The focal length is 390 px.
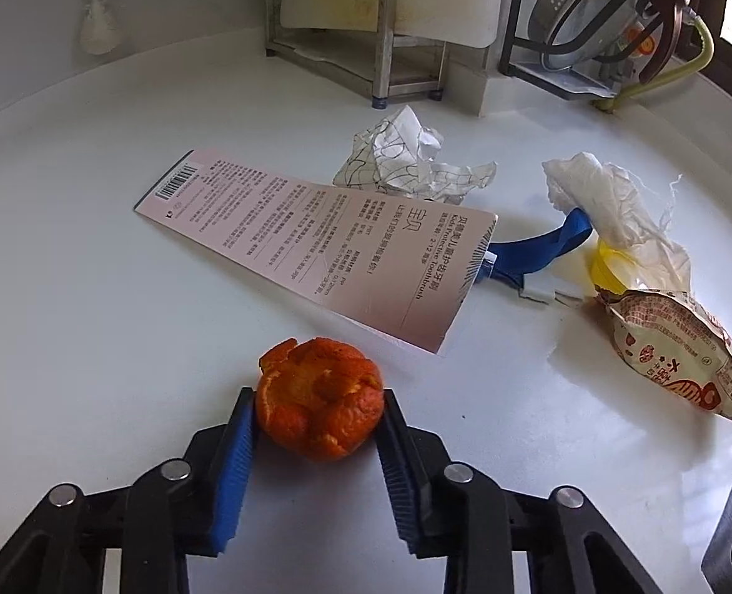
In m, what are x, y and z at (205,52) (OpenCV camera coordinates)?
(-0.179, -0.291, 0.355)

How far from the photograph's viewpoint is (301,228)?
0.166 meters

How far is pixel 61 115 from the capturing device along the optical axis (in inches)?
11.07

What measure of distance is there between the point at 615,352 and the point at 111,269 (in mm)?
254

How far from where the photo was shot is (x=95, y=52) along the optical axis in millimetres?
266

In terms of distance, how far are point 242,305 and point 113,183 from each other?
0.484 ft

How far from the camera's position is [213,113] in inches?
10.78

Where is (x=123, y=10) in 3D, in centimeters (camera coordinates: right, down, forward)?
(-24.3, -31.2, 25.8)

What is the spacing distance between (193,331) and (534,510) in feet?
0.444

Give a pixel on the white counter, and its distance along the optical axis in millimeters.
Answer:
(36, 323), 133 millimeters

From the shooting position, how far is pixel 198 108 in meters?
0.282

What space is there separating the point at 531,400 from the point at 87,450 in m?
0.172

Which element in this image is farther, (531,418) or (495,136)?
(495,136)

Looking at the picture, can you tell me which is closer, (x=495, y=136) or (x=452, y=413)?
(x=452, y=413)

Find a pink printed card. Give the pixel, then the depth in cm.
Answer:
(317, 242), 16.2 cm

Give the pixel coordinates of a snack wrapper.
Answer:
(673, 342)

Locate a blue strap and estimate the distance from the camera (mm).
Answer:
(536, 251), 169 mm

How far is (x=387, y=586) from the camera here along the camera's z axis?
93 mm

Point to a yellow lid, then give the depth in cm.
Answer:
[611,267], 17.0 cm

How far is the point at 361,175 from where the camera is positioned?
0.161 m

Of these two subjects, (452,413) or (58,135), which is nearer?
(452,413)

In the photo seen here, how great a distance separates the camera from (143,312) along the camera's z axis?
0.146m

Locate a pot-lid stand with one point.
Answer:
(598, 24)
